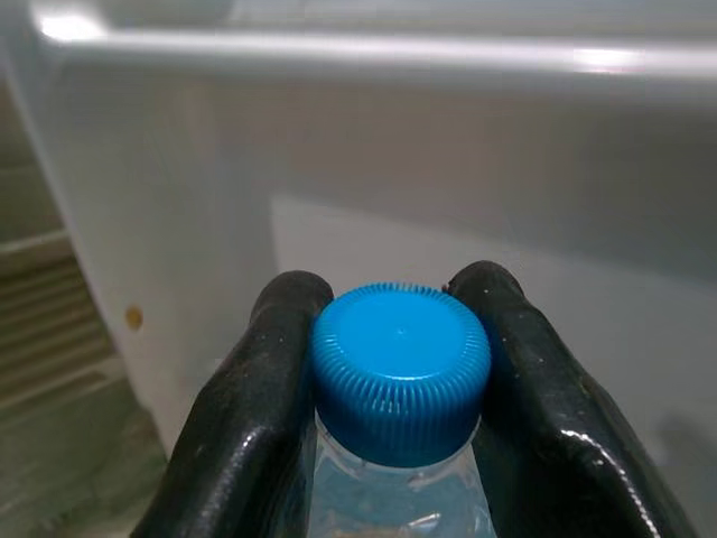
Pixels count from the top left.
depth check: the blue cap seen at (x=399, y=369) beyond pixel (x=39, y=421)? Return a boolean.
False
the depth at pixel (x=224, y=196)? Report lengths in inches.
11 inches.
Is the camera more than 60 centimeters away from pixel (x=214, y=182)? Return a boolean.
False
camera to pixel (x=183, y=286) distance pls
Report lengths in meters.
0.29 meters.
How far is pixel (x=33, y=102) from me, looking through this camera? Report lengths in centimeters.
20 centimeters.
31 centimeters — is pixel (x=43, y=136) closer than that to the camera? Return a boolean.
True
